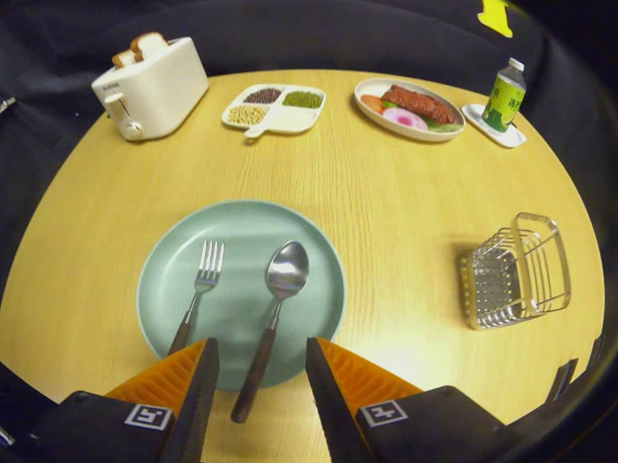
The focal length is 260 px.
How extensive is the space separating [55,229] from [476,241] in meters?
0.649

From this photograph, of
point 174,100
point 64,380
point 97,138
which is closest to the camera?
point 64,380

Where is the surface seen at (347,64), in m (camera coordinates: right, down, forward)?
(0.118, -0.471, 0.526)

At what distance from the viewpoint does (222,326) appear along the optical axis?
0.226 meters

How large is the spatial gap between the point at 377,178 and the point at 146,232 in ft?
1.013

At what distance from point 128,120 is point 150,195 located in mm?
189

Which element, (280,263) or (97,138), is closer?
(280,263)

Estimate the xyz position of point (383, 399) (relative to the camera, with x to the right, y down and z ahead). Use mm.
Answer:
(33, 74, 81)

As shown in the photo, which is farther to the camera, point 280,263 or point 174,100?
point 174,100

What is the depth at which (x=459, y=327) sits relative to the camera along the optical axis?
0.228 m

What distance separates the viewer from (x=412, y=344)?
222 mm

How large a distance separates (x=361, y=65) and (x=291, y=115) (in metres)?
0.332

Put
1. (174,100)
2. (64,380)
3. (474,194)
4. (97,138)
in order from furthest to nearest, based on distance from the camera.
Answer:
(97,138) > (174,100) > (474,194) > (64,380)

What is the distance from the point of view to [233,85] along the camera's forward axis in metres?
0.504

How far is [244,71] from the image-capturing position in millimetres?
541

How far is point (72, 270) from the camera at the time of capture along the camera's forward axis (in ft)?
0.856

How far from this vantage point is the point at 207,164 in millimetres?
354

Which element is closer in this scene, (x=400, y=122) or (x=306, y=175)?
(x=306, y=175)

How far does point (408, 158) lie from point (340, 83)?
0.928 feet

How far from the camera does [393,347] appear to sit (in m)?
0.221

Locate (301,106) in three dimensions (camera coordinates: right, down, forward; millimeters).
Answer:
(-4, -247, 411)

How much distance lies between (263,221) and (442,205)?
8.87 inches

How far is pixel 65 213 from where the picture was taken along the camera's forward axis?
322mm
